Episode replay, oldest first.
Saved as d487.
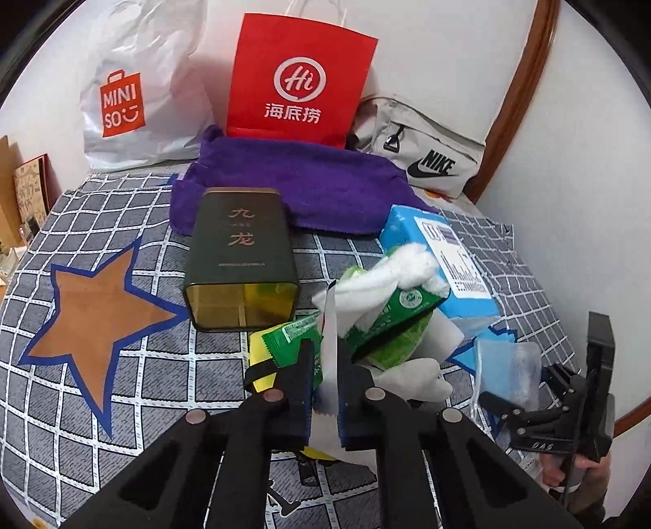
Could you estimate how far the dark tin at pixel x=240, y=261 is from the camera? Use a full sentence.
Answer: In this image, the depth of the dark tin at pixel x=240, y=261 is roughly 15.9cm.
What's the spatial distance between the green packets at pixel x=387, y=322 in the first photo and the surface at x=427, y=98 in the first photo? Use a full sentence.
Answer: In the real scene, the green packets at pixel x=387, y=322 in the first photo and the surface at x=427, y=98 in the first photo are separated by 60.9cm, point to point.
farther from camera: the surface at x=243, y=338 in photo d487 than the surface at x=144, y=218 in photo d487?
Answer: No
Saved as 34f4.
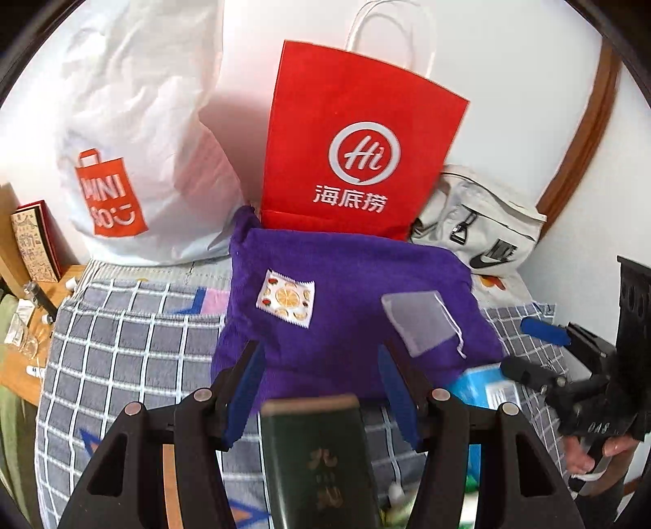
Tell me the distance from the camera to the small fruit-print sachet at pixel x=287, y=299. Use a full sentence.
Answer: The depth of the small fruit-print sachet at pixel x=287, y=299 is 28.5cm.
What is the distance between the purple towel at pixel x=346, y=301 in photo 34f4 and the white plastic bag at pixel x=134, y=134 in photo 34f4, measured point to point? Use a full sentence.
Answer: The direct distance between the purple towel at pixel x=346, y=301 in photo 34f4 and the white plastic bag at pixel x=134, y=134 in photo 34f4 works out to 29.2cm.
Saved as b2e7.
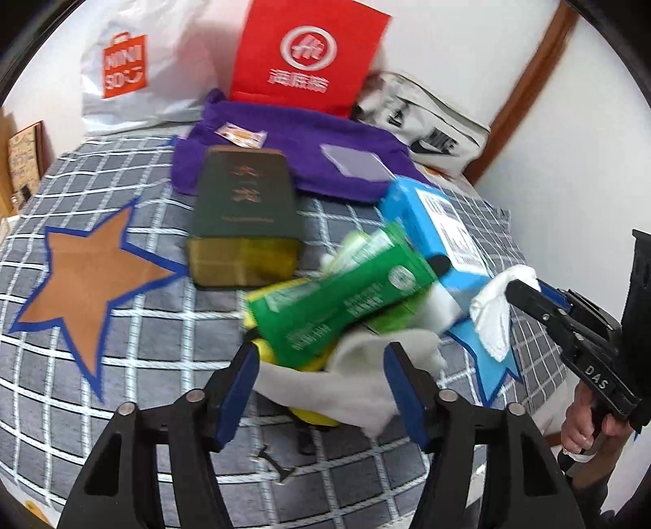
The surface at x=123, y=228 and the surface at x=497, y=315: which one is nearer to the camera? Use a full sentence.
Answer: Comparing the surface at x=123, y=228 and the surface at x=497, y=315, the smaller distance from the camera belongs to the surface at x=497, y=315.
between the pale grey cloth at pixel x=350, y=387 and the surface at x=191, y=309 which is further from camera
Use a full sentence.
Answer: Depth comparison of the pale grey cloth at pixel x=350, y=387 and the surface at x=191, y=309: the farther is the surface at x=191, y=309.
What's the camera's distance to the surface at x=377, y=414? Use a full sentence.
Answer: The depth of the surface at x=377, y=414 is 11.9cm.
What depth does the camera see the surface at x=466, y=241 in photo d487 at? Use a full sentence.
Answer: The range from the camera to the surface at x=466, y=241 in photo d487 is 40.5cm.
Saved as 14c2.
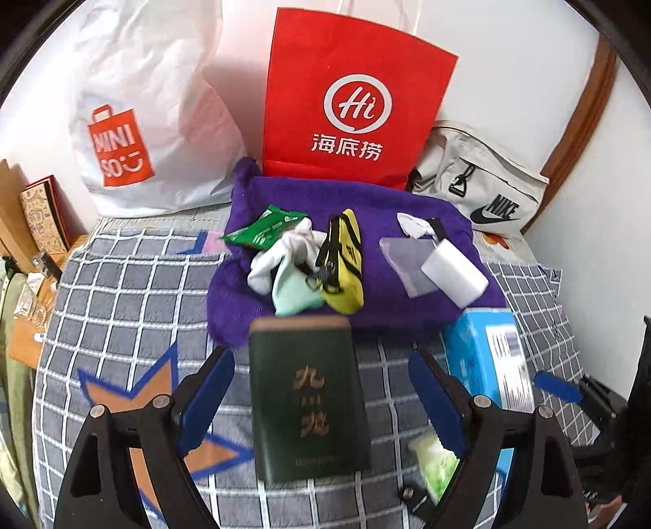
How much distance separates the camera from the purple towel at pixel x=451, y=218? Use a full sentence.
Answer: In camera coordinates, the purple towel at pixel x=451, y=218 has a depth of 36.0cm.
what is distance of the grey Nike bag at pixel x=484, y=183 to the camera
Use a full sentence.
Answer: The distance from the camera to the grey Nike bag at pixel x=484, y=183 is 33.7cm.
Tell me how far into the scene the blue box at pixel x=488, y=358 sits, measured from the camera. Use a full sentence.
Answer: Along the camera's viewing axis, the blue box at pixel x=488, y=358 is 19.9cm out.
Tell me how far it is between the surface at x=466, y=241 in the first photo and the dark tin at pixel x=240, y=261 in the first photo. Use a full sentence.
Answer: The segment joining the surface at x=466, y=241 in the first photo and the dark tin at pixel x=240, y=261 in the first photo has a length of 41.0cm.
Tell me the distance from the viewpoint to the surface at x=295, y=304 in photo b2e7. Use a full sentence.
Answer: The estimated depth of the surface at x=295, y=304 in photo b2e7 from the camera is 15.8cm.
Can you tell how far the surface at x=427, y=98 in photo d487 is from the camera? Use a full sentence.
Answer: The z-distance from the camera to the surface at x=427, y=98 in photo d487 is 45.4cm.
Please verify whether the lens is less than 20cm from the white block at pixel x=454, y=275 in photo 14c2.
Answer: No
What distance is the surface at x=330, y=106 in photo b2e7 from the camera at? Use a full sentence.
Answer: The camera is separated from the surface at x=330, y=106 in photo b2e7 by 37.0cm.
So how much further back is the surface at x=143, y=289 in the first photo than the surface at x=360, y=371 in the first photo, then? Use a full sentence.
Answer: Compared with the surface at x=360, y=371 in the first photo, the surface at x=143, y=289 in the first photo is farther from the lens by 8.9cm.
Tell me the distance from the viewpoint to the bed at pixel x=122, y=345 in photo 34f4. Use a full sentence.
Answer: The distance from the camera to the bed at pixel x=122, y=345 in photo 34f4 comes out to 20.4cm.
